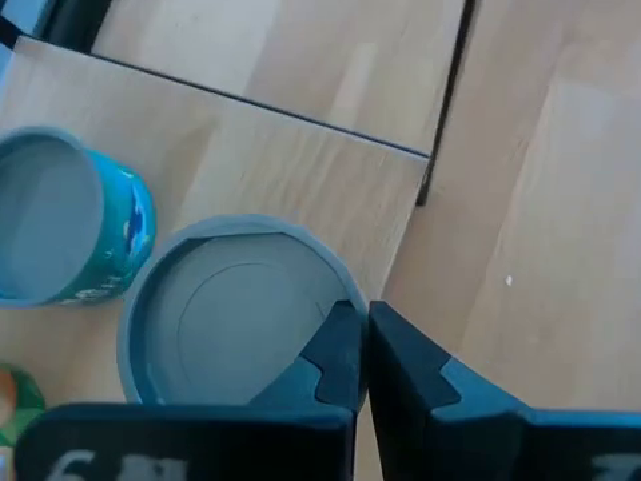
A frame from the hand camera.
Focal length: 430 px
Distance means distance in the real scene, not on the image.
How far is the point at <187, 295> located from the point at <569, 152>?
Answer:
approx. 6.9 inches
The point at <74, 215> is how far from the camera?
Answer:
approx. 6.0 inches
How far is the point at <618, 381> to the point at <74, 215>?
Answer:
approx. 8.7 inches
